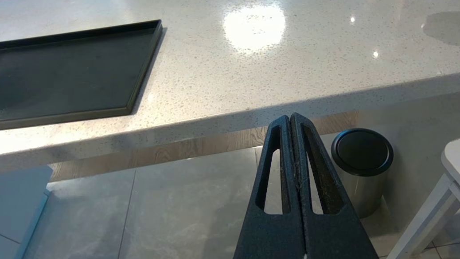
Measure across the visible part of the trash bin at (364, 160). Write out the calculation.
Real size: about 28.2 cm
Opposite edges: (352, 129), (380, 199)
Apparent size = sqrt((380 - 352)^2 + (199 - 129)^2) = 75 px
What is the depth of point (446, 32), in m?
0.452
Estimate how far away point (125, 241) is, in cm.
116.1
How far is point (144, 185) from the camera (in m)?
1.327
